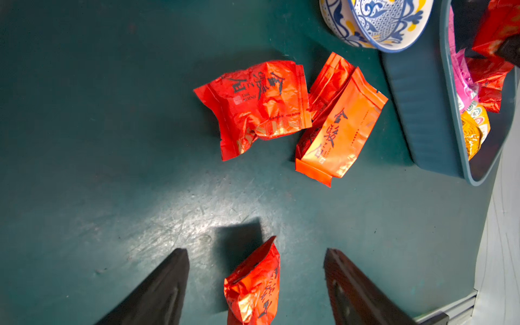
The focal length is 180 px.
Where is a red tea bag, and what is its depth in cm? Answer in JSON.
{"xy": [257, 99], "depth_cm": 13.4}
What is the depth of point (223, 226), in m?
0.161
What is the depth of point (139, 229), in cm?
13.4
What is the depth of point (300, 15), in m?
0.169
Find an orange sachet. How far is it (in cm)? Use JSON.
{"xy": [329, 147], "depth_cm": 17.0}
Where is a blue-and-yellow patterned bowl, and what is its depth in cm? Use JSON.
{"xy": [383, 25], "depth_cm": 18.1}
